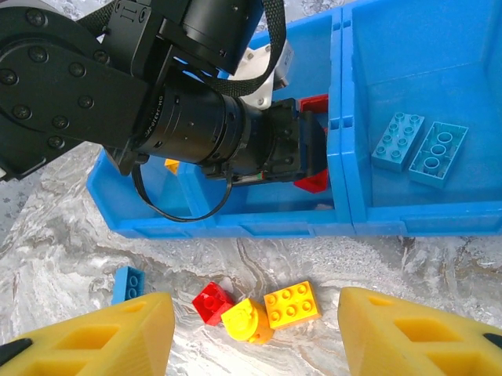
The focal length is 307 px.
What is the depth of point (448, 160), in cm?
29.7
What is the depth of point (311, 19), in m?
0.345
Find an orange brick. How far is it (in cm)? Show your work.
Location: (291, 304)
Edges: (267, 312), (314, 299)
Span in the image = sqrt((314 - 267)^2 + (312 - 299)^2) = 49 px
Real span ≈ 4.8 cm
Depth = focal length * real span / span in the image = 307 * 4.8 / 49 = 30.1 cm
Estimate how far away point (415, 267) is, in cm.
28.0
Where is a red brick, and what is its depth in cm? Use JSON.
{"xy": [210, 302], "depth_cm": 32.8}
